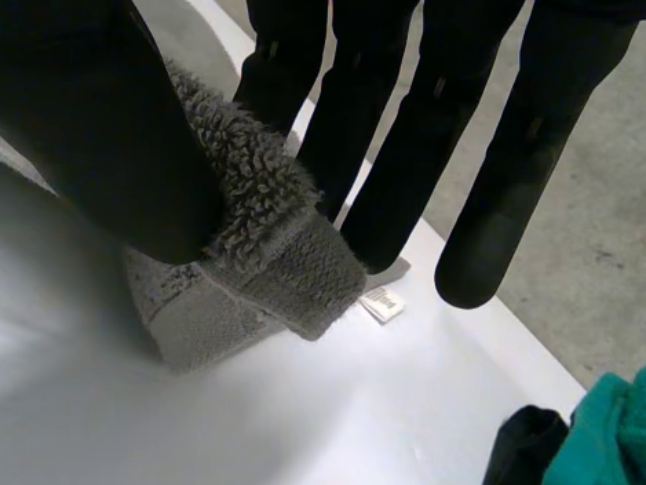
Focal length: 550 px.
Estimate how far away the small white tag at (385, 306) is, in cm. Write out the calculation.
Physical size ≈ 2.3 cm
Endpoints: (371, 291), (394, 316)
Size in pixels = √((394 - 371)² + (316 - 291)²) = 34 px
Depth = focal length · physical size / size in pixels = 550 · 2.3 / 34 = 37.2 cm
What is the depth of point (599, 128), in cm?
52.2
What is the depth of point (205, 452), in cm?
18.6
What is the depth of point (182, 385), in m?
0.20
